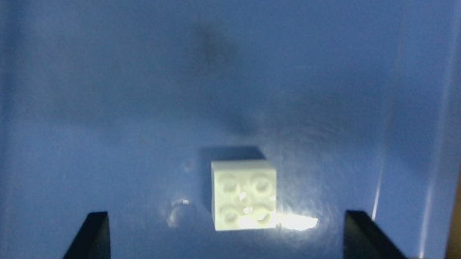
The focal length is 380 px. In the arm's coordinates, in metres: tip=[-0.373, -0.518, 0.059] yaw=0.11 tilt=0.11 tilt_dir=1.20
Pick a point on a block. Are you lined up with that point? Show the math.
Block: at (244, 184)
Spot straight below the gripper: (217, 184)
Error right in the picture ≈ 0.014 m
Error up in the picture ≈ -0.001 m
Picture right, in the arm's axes = (cos(yaw), sin(yaw)) = (cos(0.11), sin(0.11)) = (0.994, 0.110)
Picture up, in the arm's axes = (-sin(yaw), cos(yaw)) = (-0.110, 0.994)
Move = error right × picture right + error up × picture up = 0.014 × (0.994, 0.110) + (-0.001) × (-0.110, 0.994) = (0.014, 0.001) m
New position = tip + move = (-0.373, -0.518) + (0.014, 0.001) = (-0.359, -0.517) m
Length of the move = √(0.014² + 0.001²) = 0.014 m
Lined up (within 0.02 m)? 0.014 < 0.02, so yes
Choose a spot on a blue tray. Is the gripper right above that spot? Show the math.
Blue tray: at (136, 31)
Spot straight below the gripper: (217, 184)
Error right in the picture ≈ -0.043 m
Error up in the picture ≈ 0.084 m
Picture right, in the arm's axes = (cos(yaw), sin(yaw)) = (cos(0.11), sin(0.11)) = (0.994, 0.110)
Picture up, in the arm's axes = (-sin(yaw), cos(yaw)) = (-0.110, 0.994)
Move = error right × picture right + error up × picture up = -0.043 × (0.994, 0.110) + 0.084 × (-0.110, 0.994) = (-0.052, 0.079) m
New position = tip + move = (-0.373, -0.518) + (-0.052, 0.079) = (-0.425, -0.439) m
Length of the move = √((-0.052)² + 0.079²) = 0.095 m
Lined up (within 0.02 m)? 0.095 ≥ 0.02, so no
